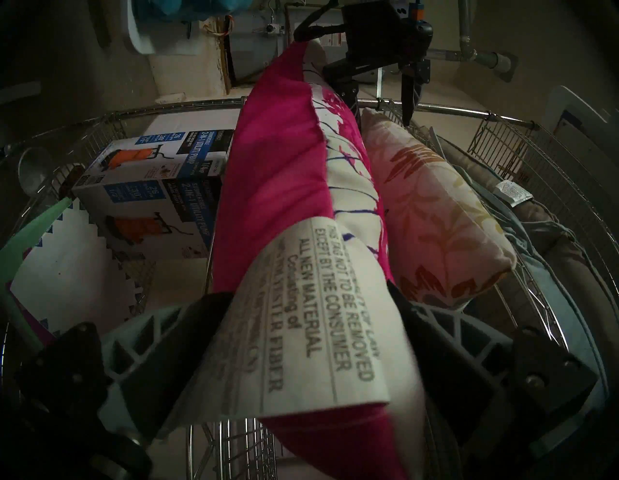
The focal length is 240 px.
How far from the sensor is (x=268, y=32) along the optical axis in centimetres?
155.8

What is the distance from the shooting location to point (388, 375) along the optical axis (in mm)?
61

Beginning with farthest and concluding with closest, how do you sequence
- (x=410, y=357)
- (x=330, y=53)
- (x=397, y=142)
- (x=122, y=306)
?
(x=330, y=53) > (x=122, y=306) > (x=397, y=142) > (x=410, y=357)

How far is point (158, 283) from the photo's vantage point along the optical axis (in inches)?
26.92

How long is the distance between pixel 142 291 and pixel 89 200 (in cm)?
26.8

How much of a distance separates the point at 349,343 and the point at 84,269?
536 millimetres

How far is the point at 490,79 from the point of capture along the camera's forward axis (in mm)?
1959

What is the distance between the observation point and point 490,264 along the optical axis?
0.14m

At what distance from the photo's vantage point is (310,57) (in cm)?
27.5

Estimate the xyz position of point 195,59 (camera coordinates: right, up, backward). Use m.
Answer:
(-0.840, 1.321, -1.564)

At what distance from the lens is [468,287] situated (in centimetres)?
15.6

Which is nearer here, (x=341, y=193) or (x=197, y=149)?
(x=341, y=193)

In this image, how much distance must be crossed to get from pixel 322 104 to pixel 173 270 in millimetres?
701

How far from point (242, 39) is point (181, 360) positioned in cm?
219.2

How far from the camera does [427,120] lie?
1.73m

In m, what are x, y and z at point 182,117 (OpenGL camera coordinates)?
(-0.333, 0.312, -0.588)

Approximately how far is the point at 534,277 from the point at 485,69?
296.6 cm

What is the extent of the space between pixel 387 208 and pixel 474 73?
311.8 centimetres

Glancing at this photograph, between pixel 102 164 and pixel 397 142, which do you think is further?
pixel 102 164

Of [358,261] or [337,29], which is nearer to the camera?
[358,261]

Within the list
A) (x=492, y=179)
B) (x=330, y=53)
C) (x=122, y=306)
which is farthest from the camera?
(x=330, y=53)

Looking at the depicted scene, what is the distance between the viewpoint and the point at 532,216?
363mm

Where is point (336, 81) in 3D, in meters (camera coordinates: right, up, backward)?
(0.036, 0.185, -0.271)
